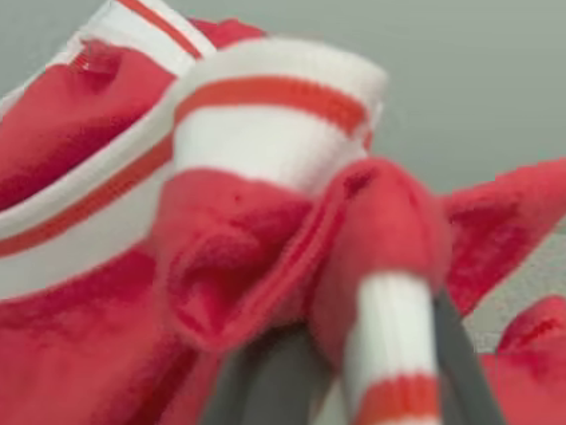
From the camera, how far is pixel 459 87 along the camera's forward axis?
601mm

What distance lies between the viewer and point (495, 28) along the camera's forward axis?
1.830 feet

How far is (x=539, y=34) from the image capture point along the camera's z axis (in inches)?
21.88

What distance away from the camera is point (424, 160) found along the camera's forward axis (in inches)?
26.03

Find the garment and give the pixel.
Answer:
(3, 380)
